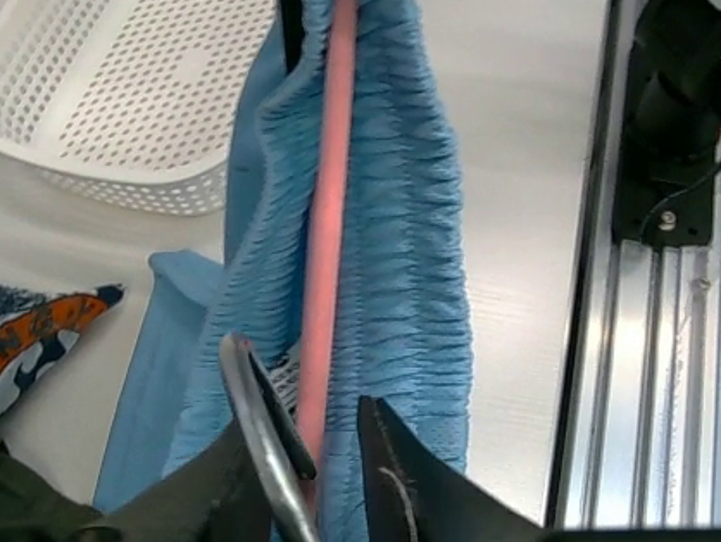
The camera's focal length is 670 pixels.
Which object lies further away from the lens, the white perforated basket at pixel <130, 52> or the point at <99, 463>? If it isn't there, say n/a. The white perforated basket at pixel <130, 52>
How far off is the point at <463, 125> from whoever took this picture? 57.3 cm
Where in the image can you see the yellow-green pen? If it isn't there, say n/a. n/a
